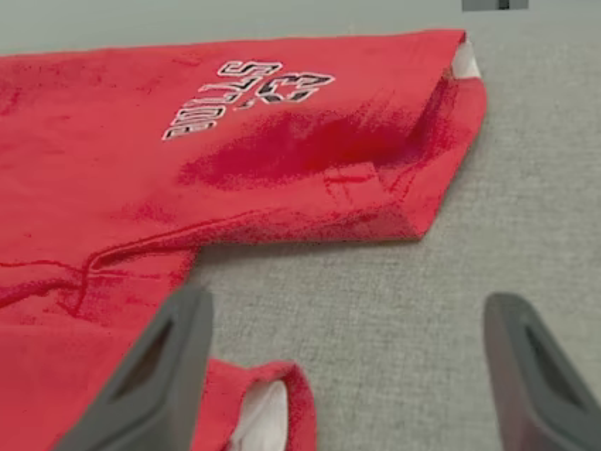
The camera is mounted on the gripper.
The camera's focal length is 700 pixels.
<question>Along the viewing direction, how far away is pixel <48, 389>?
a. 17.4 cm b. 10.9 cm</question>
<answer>a</answer>
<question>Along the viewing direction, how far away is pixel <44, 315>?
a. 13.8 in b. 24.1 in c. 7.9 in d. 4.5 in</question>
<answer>c</answer>
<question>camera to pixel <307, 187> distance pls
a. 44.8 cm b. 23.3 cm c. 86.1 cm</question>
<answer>b</answer>
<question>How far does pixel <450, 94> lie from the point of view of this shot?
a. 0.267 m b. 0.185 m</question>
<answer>a</answer>
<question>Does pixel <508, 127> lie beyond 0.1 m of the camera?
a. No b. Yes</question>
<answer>b</answer>
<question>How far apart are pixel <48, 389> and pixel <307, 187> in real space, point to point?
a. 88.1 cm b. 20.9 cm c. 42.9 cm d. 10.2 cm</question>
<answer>d</answer>
